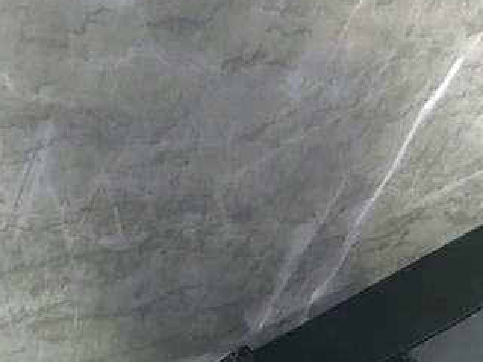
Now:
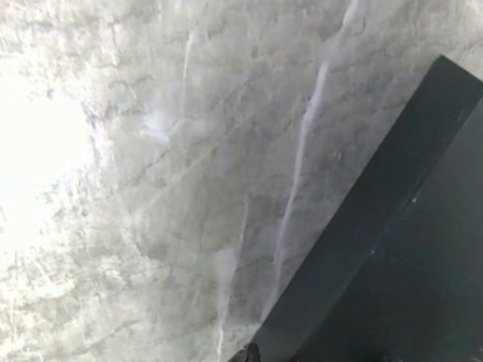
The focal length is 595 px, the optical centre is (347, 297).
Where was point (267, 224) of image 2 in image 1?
[353, 204]
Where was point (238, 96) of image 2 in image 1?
[378, 71]
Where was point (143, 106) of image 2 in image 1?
[290, 60]
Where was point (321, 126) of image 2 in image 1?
[435, 117]
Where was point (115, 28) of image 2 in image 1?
out of view
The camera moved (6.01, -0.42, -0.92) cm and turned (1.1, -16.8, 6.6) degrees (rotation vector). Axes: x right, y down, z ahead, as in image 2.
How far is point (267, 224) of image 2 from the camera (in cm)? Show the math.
In image 1: (353, 204)
Lens distortion: small
Corrected for the turn = (353, 204) rotated by (-1.1, 16.8, -6.6) degrees = (522, 201)
Parallax in x = 522 - 267 = 255 px
Pixels from centre = 522 - 347 = 175 px
Depth = (focal length · move right - pixels from centre · move ahead) / parallax = (595 · 6.01 - 175 · (-0.92)) / 255 = (3575.95 - (-161)) / 255 = 3736.95 / 255 = 14.7 cm
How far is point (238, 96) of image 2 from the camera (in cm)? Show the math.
In image 1: (378, 71)
Lens distortion: small
Corrected for the turn = (378, 71) rotated by (-1.1, 16.8, -6.6) degrees = (532, 60)
Parallax in x = 532 - 238 = 294 px
Pixels from centre = 532 - 347 = 185 px
Depth = (focal length · move right - pixels from centre · move ahead) / parallax = (595 · 6.01 - 185 · (-0.92)) / 294 = (3575.95 - (-170.2)) / 294 = 3746.15 / 294 = 12.7 cm
